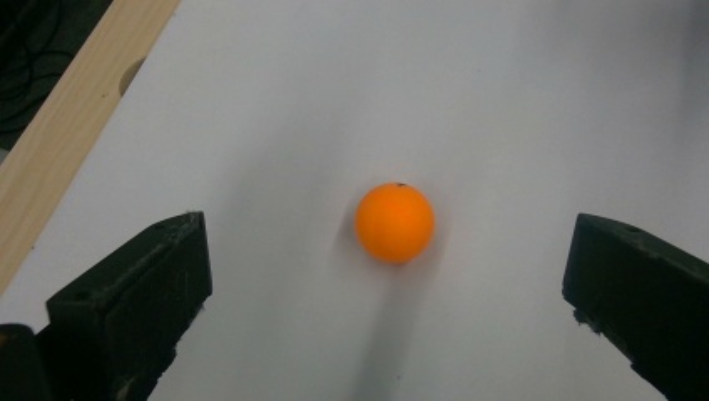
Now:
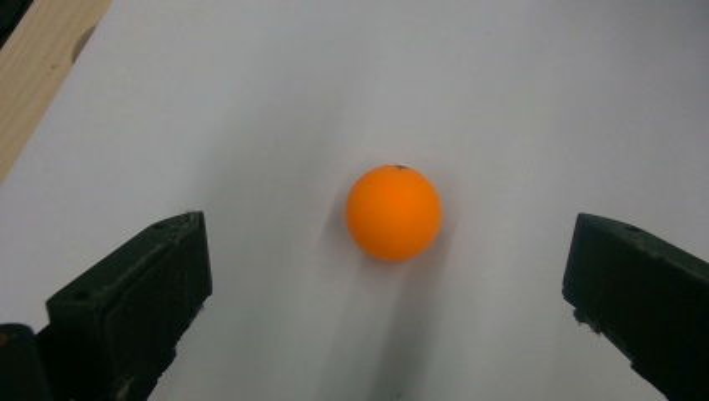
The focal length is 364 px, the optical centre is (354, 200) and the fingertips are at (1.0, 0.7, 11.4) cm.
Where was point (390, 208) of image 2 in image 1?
[391, 218]
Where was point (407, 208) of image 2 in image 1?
[404, 218]
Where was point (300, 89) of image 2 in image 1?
[313, 115]
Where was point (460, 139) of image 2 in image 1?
[454, 159]
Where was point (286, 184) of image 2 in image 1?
[302, 198]
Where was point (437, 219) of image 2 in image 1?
[431, 227]
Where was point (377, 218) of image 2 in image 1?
[380, 226]
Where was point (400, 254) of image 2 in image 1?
[398, 258]
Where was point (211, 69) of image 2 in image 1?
[237, 97]
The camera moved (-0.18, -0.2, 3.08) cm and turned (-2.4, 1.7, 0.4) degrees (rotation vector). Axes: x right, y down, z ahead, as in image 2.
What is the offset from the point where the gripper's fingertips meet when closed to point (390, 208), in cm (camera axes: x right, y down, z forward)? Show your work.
Same point in image 1: (391, 218)
Lens distortion: small, but the parallax is too slight for a reliable depth
Depth by eye ~ 14.2 cm
Right of the camera = (x - centre x) * depth / focal length = (390 - 354) * 14.2 / 364 = 1.4 cm
Down from the camera = (y - centre y) * depth / focal length = (208 - 200) * 14.2 / 364 = 0.3 cm
Offset = (right, down, depth) - fingertips = (1.4, 0.3, 14.2) - (1.0, 0.7, 11.4) = (0.4, -0.4, 2.8) cm
Between the fingers? no
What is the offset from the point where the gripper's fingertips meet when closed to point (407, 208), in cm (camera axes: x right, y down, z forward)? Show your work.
Same point in image 1: (404, 218)
Lens distortion: small
Corrected for the turn = (404, 218) rotated by (2.4, -1.7, -0.4) degrees = (393, 202)
Disparity in x = 393 - 407 = -14 px
Pixels from centre = 393 - 354 = 39 px
Depth = (focal length * move right - pixels from centre * move ahead) / disparity = (364 * (-0.18) - 39 * 3.08) / (-14) = (-65.52 - 120.12) / (-14) = -185.64 / (-14) = 13.3 cm
Right of the camera = (x - centre x) * depth / focal length = (407 - 354) * 13.3 / 364 = 1.9 cm
Down from the camera = (y - centre y) * depth / focal length = (208 - 200) * 13.3 / 364 = 0.3 cm
Offset = (right, down, depth) - fingertips = (1.9, 0.3, 13.3) - (1.0, 0.7, 11.4) = (0.9, -0.4, 1.9) cm
Between the fingers? no
